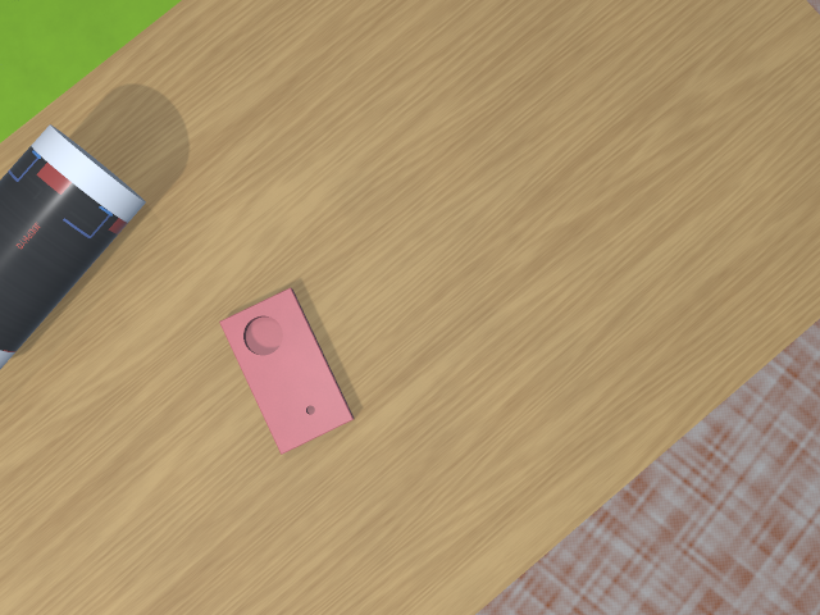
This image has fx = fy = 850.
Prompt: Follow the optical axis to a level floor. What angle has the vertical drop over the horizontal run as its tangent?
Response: Approx. 85°

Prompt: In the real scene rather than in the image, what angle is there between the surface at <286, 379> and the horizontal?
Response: Approx. 0°

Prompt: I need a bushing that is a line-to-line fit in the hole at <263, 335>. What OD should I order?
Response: Approx. 2 centimeters

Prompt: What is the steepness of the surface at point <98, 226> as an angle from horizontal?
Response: Approx. 64°

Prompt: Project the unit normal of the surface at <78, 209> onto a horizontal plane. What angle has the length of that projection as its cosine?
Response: Approx. 52°

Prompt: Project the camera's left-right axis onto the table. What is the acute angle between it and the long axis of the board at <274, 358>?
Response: Approx. 64°

